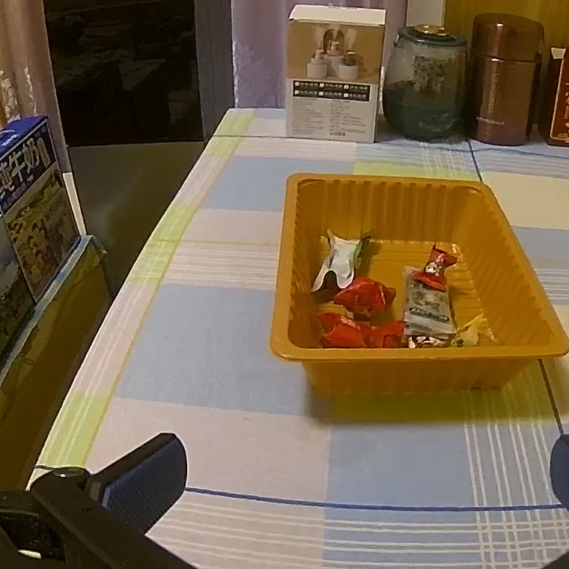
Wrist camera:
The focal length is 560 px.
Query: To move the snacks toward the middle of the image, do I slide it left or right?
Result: left
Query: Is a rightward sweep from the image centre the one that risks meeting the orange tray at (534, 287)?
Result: yes
